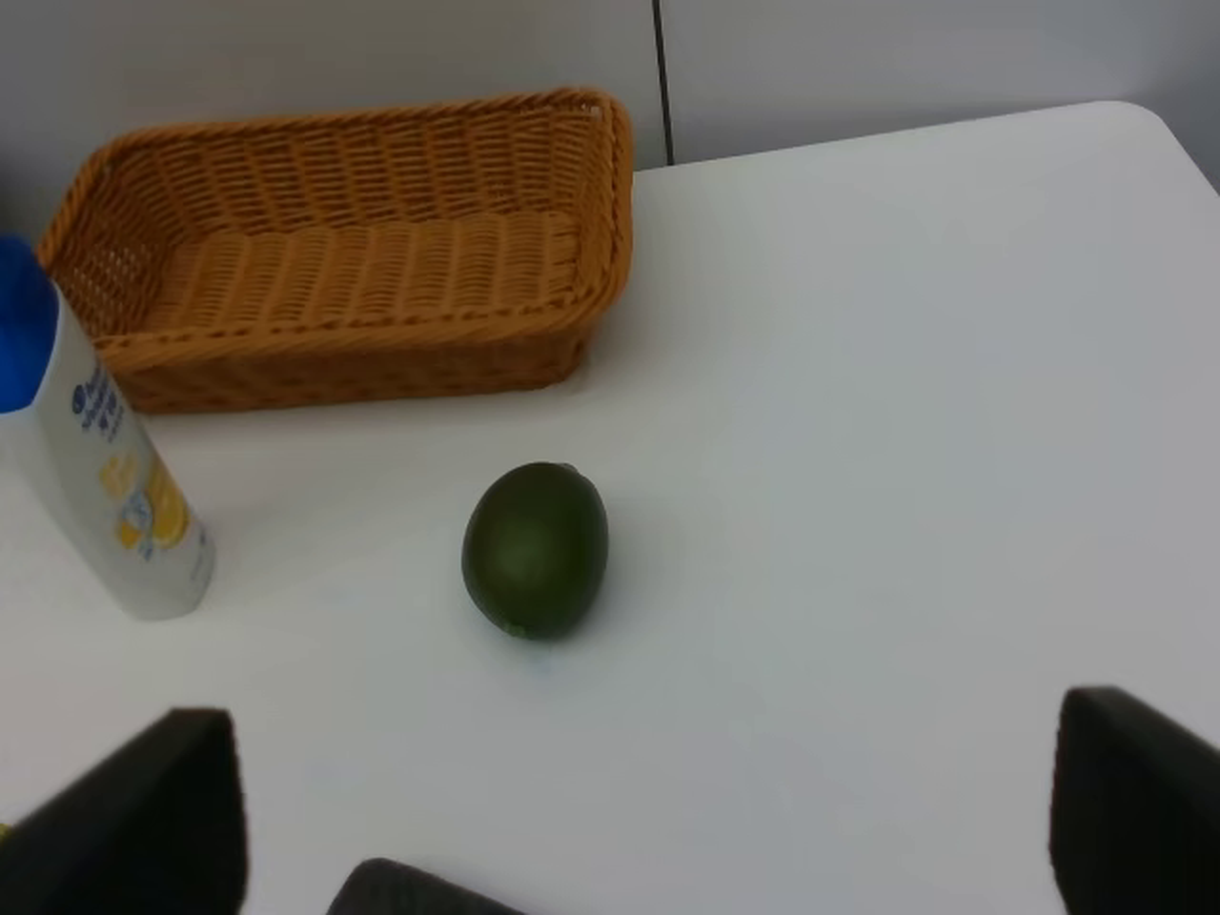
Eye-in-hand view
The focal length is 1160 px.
Compared with the orange-tan basket at (361, 250), the white blue-capped bottle is, in distance from the camera, closer.
Carrying the orange-tan basket at (361, 250) to the white blue-capped bottle means a horizontal move to the left in the frame.
the on-screen vertical direction for getting the white blue-capped bottle to the orange-tan basket at (361, 250) is up
The horizontal direction the lime must move in the image to reach the white blue-capped bottle is left.
the lime is the destination; in depth from the camera, the orange-tan basket at (361, 250) goes closer
the on-screen vertical direction for getting the lime to the orange-tan basket at (361, 250) is up
